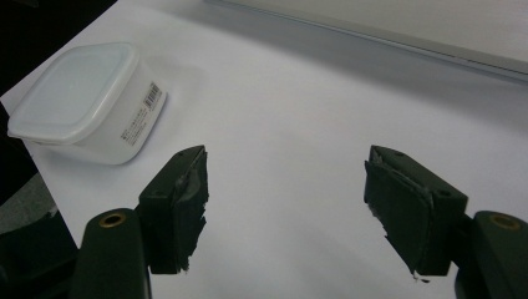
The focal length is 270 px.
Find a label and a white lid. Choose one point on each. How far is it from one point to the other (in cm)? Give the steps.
Label: at (140, 118), depth ≈ 26.1 cm
White lid: at (65, 106), depth ≈ 23.9 cm
Gap in the image plane ≈ 5.8 cm
Depth gap = 26.1 − 23.9 = 2.2 cm
Total distance = √(gap in the image plane² + depth gap²) = √(5.8² + 2.2²) = 6.2 cm
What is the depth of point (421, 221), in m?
0.070
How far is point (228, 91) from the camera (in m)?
0.276
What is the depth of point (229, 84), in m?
0.280
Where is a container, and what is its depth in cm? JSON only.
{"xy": [86, 111], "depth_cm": 22.5}
